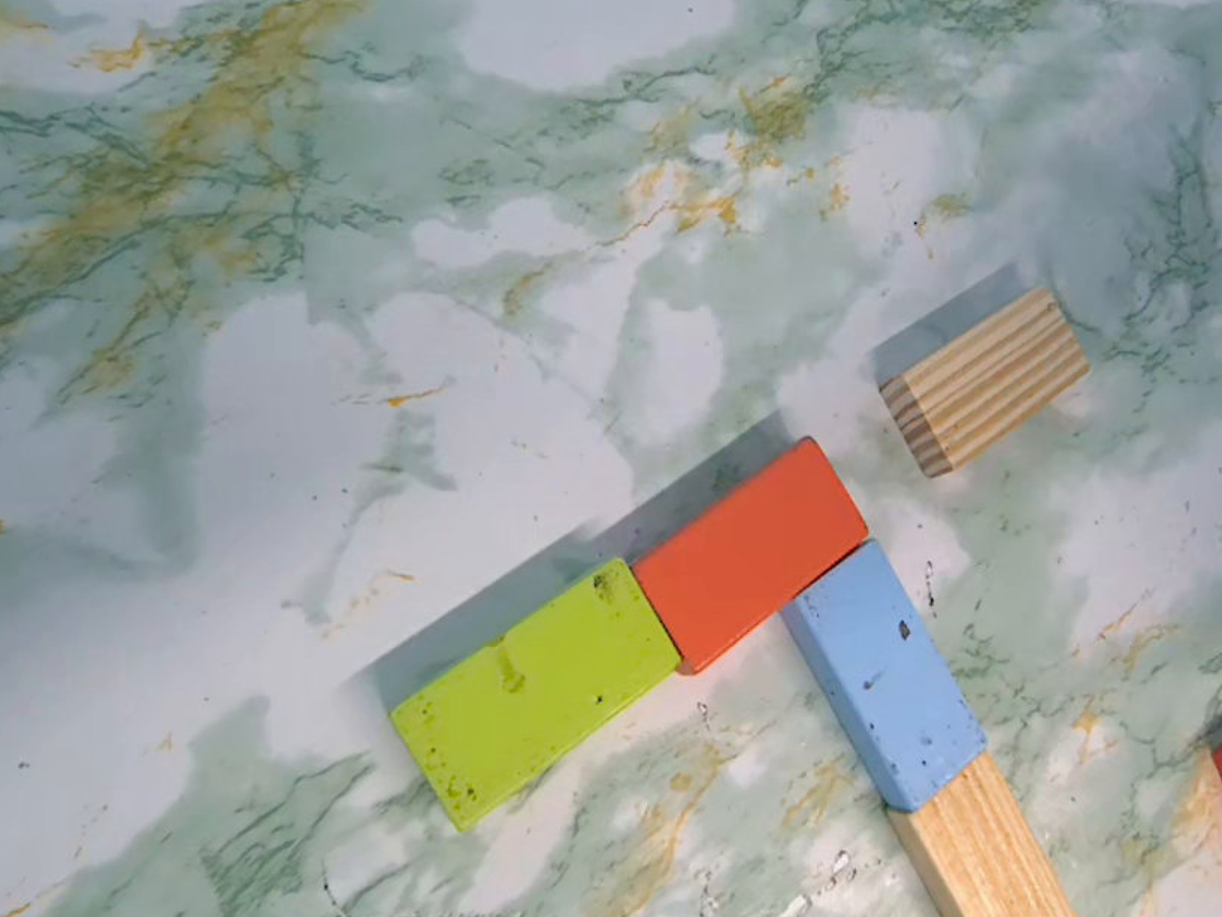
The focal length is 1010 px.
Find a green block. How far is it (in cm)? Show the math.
Pixel: (523, 698)
Edge pixels: (426, 772), (652, 611)
Size in the image = sqrt((652 - 426)^2 + (772 - 611)^2) = 277 px
Actual size ≈ 5.9 cm
Depth = focal length * actual size / size in the image = 1010 * 5.9 / 277 = 21.5 cm
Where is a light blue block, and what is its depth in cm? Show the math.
Pixel: (861, 629)
Edge pixels: (827, 574), (945, 785)
Size in the image = sqrt((945 - 827)^2 + (785 - 574)^2) = 242 px
Actual size ≈ 6.0 cm
Depth = focal length * actual size / size in the image = 1010 * 6.0 / 242 = 25.0 cm
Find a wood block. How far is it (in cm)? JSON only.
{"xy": [961, 399], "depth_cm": 28.4}
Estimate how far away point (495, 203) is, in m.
0.257
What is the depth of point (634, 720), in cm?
24.8
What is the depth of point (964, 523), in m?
0.294
